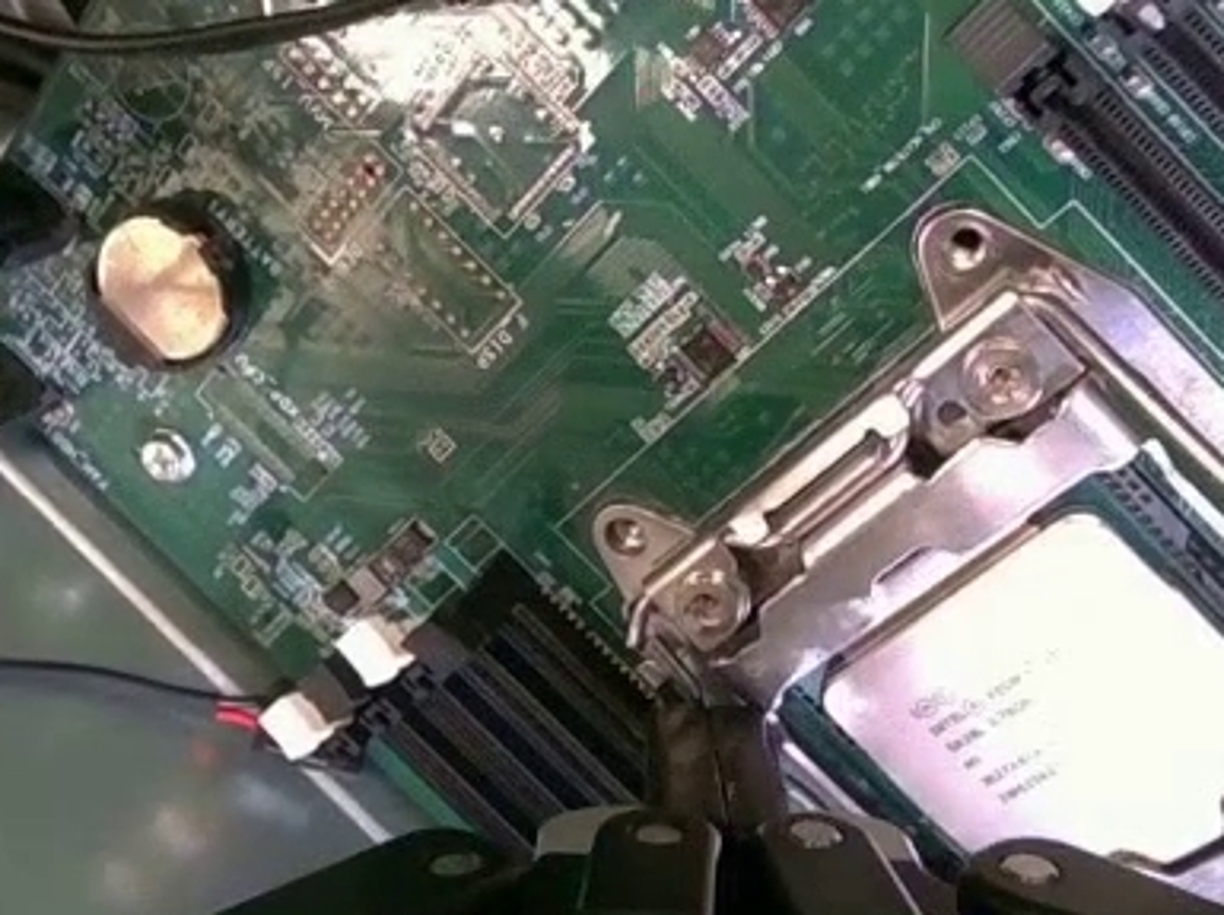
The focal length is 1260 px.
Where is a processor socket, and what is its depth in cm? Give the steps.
Pixel: (1069, 703)
Edge pixels: (950, 594), (1195, 852)
Size in the image = √((1195 − 950)² + (852 − 594)²) = 356 px
Physical size ≈ 4.4 cm
Distance = focal length × physical size / size in the image = 1260 × 4.4 / 356 = 15.6 cm
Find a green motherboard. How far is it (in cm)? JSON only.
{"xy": [573, 227], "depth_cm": 15.1}
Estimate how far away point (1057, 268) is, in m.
0.13
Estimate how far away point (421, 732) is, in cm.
18.3
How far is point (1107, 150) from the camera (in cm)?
12.5
